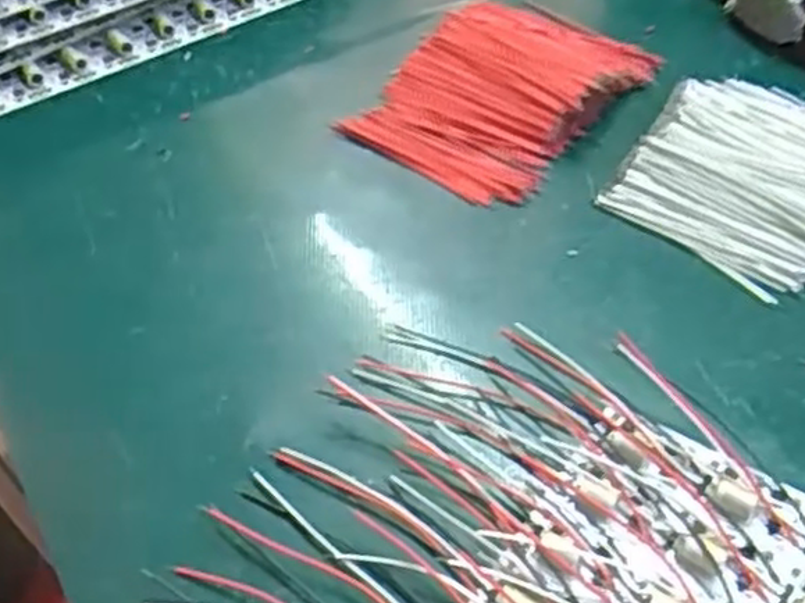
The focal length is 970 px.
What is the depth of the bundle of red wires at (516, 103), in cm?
42.8
